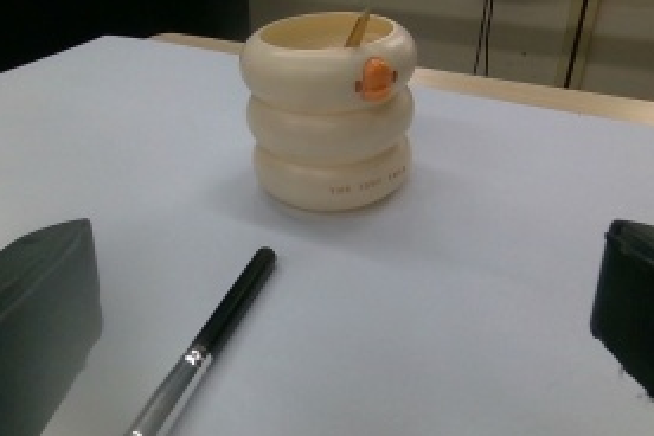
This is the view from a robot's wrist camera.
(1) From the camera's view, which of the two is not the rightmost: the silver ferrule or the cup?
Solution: the silver ferrule
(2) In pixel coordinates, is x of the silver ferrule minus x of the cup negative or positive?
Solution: negative
